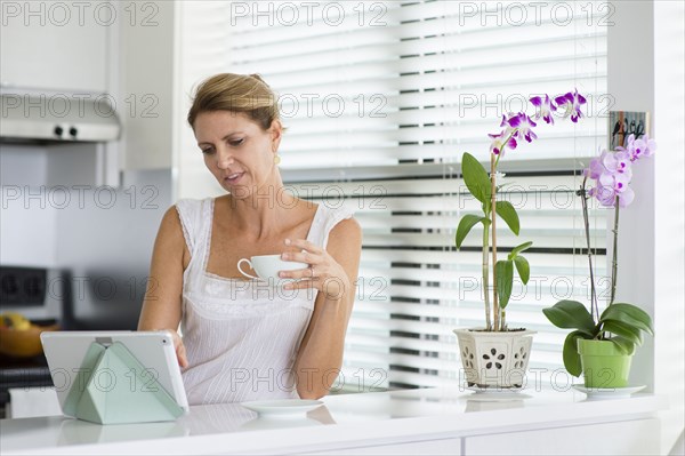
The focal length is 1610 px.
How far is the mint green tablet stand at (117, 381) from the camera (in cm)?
271.2
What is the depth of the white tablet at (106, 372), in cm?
275.0
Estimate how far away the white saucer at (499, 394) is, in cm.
341.7
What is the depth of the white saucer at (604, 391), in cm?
341.7
